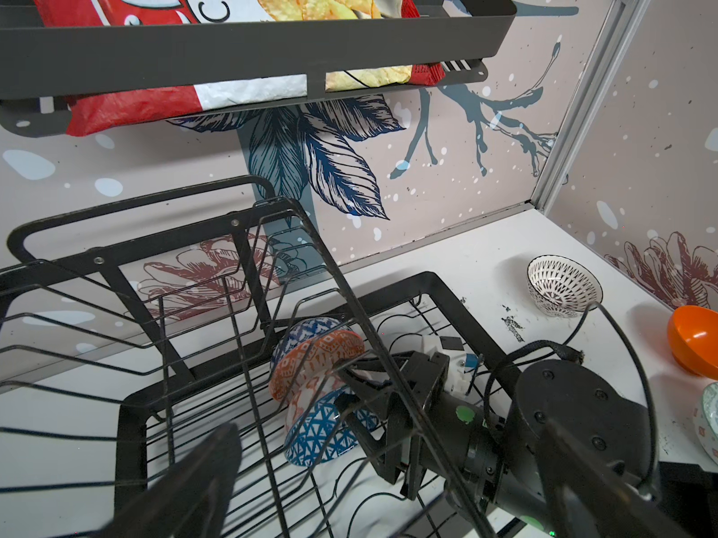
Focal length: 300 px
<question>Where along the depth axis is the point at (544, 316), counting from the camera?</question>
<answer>19.1 in.</answer>
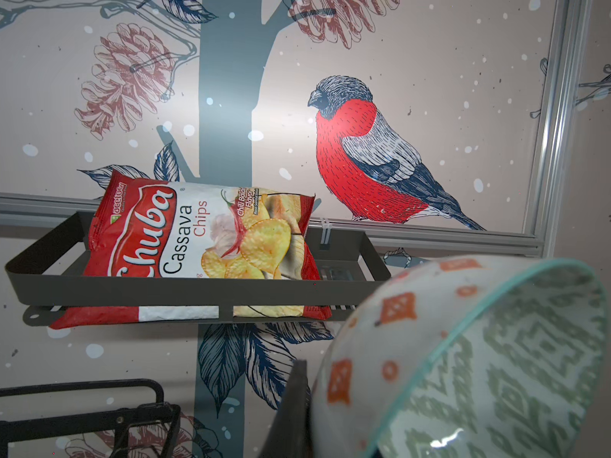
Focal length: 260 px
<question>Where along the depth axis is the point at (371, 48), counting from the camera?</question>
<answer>17.8 in.</answer>
